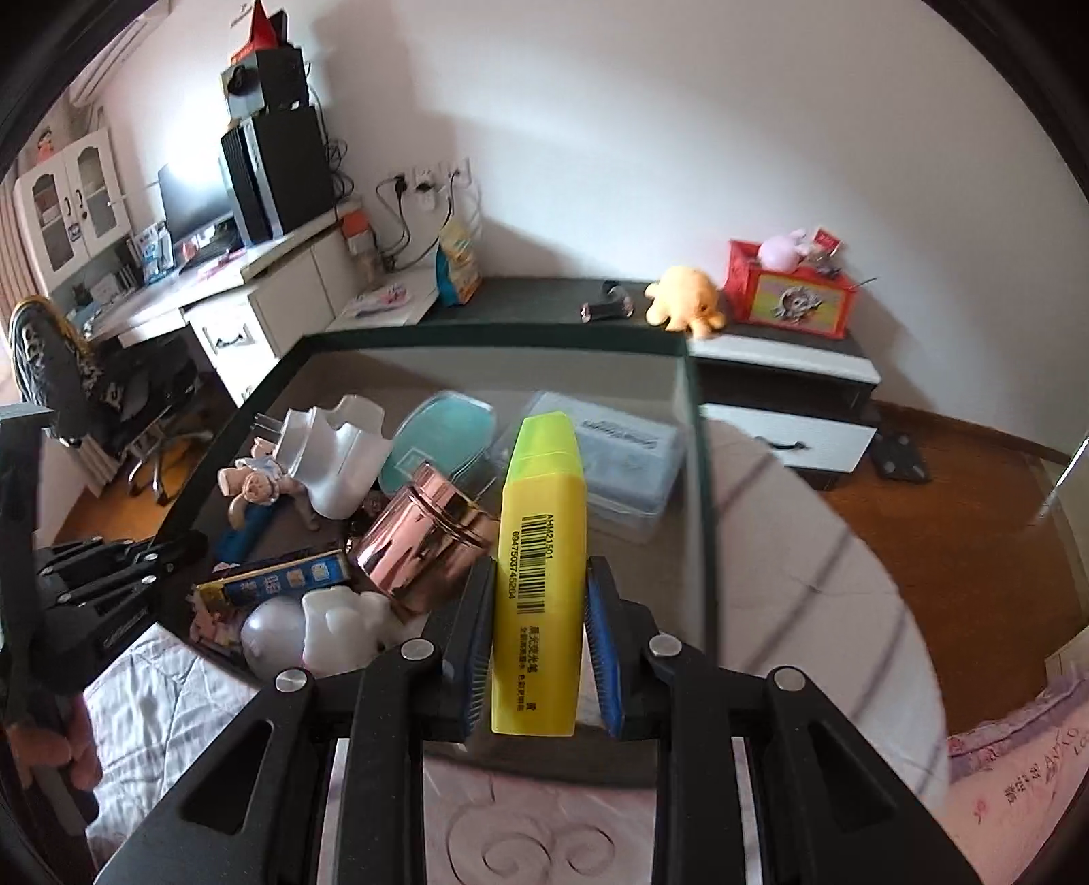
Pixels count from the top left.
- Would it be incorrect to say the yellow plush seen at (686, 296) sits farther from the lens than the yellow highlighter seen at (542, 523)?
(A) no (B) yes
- A
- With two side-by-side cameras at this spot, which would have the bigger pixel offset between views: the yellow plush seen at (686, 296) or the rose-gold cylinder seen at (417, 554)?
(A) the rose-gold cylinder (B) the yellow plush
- A
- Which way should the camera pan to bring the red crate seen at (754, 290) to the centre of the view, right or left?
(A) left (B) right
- B
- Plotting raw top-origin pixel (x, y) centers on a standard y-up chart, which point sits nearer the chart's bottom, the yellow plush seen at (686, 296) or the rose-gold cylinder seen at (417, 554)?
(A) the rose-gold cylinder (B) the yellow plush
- B
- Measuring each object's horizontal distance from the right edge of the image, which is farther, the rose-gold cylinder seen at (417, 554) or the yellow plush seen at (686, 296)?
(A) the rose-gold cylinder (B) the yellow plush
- A
